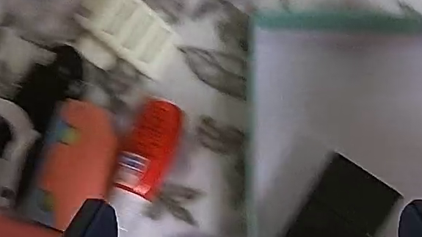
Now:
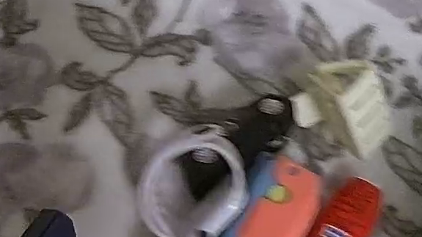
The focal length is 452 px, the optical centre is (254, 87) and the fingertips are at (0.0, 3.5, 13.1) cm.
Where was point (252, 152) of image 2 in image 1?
[47, 105]
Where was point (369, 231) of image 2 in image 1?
[175, 148]
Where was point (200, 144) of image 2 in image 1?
out of view
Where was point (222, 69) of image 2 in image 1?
[24, 42]
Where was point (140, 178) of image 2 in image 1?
out of view
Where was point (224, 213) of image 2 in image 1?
[10, 166]
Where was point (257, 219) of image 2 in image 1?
[55, 163]
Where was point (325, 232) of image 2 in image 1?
[123, 160]
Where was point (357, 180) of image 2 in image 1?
[148, 100]
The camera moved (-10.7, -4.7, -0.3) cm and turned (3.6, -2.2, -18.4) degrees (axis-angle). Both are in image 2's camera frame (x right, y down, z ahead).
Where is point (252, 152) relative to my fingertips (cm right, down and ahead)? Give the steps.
In image 1: (47, 105)
Lens distortion: too large to triangulate
Estimated depth: about 23.9 cm
Right of the camera = (x - centre x) * depth / focal length = (252 - 254) * 23.9 / 452 = -0.1 cm
Down from the camera = (y - centre y) * depth / focal length = (152 - 87) * 23.9 / 452 = 3.4 cm
From the fingertips = (right, down, depth) - fingertips = (-0.1, 3.4, 23.9) - (0.0, 3.5, 13.1) = (-0.1, -0.1, 10.8) cm
Between the fingers? no
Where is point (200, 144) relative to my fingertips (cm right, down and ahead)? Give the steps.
In image 1: out of view, so can't triangulate
Estimated depth: about 20.5 cm
Right of the camera = (x - centre x) * depth / focal length = (200 - 254) * 20.5 / 452 = -2.4 cm
Down from the camera = (y - centre y) * depth / focal length = (144 - 87) * 20.5 / 452 = 2.6 cm
From the fingertips = (right, down, depth) - fingertips = (-2.4, 2.6, 20.5) - (0.0, 3.5, 13.1) = (-2.4, -0.9, 7.4) cm
Between the fingers? no
